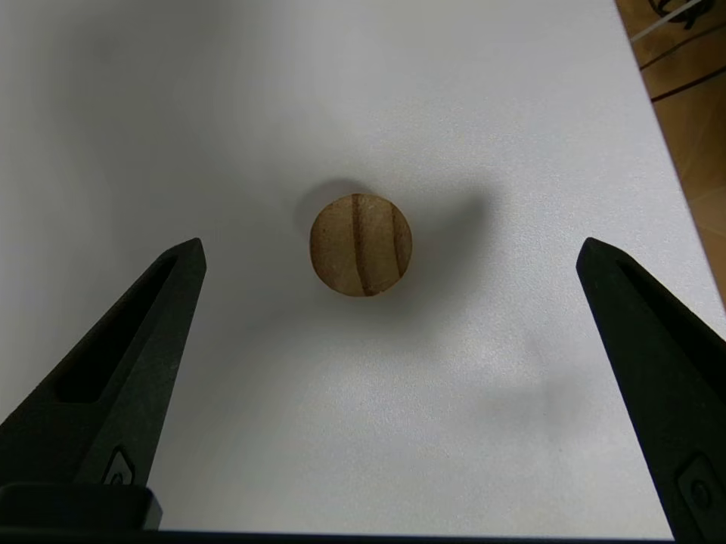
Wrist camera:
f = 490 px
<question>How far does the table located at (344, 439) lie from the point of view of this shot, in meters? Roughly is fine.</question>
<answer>around 0.18 meters</answer>
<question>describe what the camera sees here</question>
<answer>A round wooden piece with darker stripes sits on a pale grey-white table between two black gripper fingers, with a brown floor and some cables at the top right.</answer>
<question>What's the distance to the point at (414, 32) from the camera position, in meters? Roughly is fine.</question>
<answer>around 0.17 meters</answer>
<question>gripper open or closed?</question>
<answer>open</answer>
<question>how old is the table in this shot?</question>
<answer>can't tell from a photo</answer>
